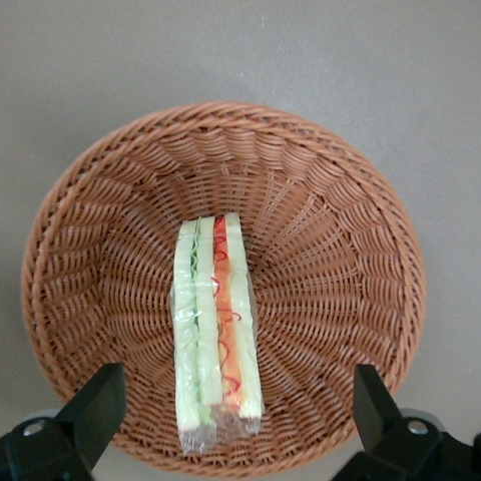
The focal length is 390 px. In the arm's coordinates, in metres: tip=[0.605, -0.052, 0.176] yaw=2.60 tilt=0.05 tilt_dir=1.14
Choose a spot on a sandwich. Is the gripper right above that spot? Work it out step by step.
Sandwich: at (214, 331)
Where the gripper would land: (251, 290)
Gap right in the image ≈ -0.022 m
Gap up in the image ≈ -0.016 m
Image right, in the arm's axes = (cos(yaw), sin(yaw)) = (cos(2.60), sin(2.60)) = (-0.857, 0.516)
Image up, in the arm's axes = (-sin(yaw), cos(yaw)) = (-0.516, -0.857)
Move = gap right × image right + gap up × image up = -0.022 × (-0.857, 0.516) + (-0.016) × (-0.516, -0.857) = (0.027, 0.002) m
Goal = tip + move = (0.605, -0.052) + (0.027, 0.002) = (0.632, -0.050) m
Length of the move = √(0.027² + 0.002²) = 0.027 m
Lined up (within 0.02 m)? 0.027 ≥ 0.02, so no
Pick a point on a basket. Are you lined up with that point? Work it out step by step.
Basket: at (349, 261)
Where the gripper would land: (251, 290)
Gap right in the image ≈ 0.079 m
Gap up in the image ≈ 0.004 m
Image right, in the arm's axes = (cos(yaw), sin(yaw)) = (cos(2.60), sin(2.60)) = (-0.857, 0.516)
Image up, in the arm's axes = (-sin(yaw), cos(yaw)) = (-0.516, -0.857)
Move = gap right × image right + gap up × image up = 0.079 × (-0.857, 0.516) + 0.004 × (-0.516, -0.857) = (-0.070, 0.037) m
Goal = tip + move = (0.605, -0.052) + (-0.070, 0.037) = (0.535, -0.015) m
Length of the move = √((-0.070)² + 0.037²) = 0.079 m
Lined up (within 0.02 m)? 0.079 ≥ 0.02, so no
